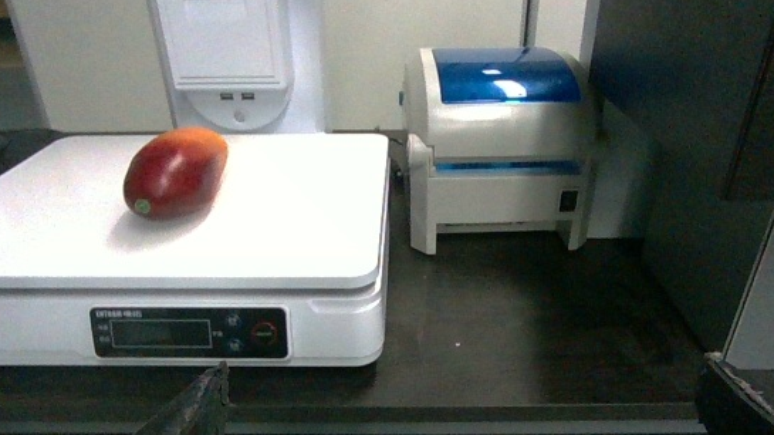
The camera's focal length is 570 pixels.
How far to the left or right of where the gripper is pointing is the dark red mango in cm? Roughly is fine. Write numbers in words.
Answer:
left eighteen centimetres
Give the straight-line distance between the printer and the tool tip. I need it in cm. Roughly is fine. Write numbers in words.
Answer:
forty-three centimetres
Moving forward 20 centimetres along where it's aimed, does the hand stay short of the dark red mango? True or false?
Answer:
true
